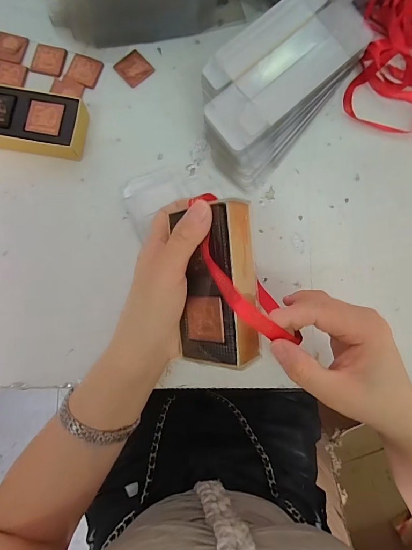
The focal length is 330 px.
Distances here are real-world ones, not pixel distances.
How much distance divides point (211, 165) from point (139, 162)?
0.079 m

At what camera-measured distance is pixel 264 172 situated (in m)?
0.359

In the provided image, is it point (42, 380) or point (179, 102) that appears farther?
point (179, 102)

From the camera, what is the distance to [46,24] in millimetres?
369

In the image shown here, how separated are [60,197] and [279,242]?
0.237 meters

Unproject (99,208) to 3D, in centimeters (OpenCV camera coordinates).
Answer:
(-11.3, -7.1, 34.8)

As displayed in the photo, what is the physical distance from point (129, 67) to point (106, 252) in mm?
209

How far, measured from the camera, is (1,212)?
34.2 centimetres

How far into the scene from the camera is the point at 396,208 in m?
0.365

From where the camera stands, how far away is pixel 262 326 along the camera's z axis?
0.737ft

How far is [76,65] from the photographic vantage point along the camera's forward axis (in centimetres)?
36.3

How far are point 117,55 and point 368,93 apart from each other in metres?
0.294

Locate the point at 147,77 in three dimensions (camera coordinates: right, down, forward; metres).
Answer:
(-0.066, -0.223, 0.368)

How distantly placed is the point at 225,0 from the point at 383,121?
23.3cm

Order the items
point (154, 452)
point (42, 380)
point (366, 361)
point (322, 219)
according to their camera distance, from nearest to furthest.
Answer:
point (366, 361) < point (42, 380) < point (322, 219) < point (154, 452)

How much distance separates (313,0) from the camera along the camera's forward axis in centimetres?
33.4

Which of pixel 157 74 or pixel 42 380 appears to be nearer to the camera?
pixel 42 380

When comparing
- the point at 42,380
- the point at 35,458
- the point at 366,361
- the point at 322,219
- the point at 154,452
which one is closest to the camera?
the point at 366,361

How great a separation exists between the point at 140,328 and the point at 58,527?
0.591 feet

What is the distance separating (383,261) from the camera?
0.354 meters

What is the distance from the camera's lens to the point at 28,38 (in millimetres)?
369

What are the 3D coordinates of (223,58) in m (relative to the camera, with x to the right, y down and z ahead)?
(0.018, -0.214, 0.323)

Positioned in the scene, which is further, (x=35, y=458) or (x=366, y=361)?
(x=35, y=458)
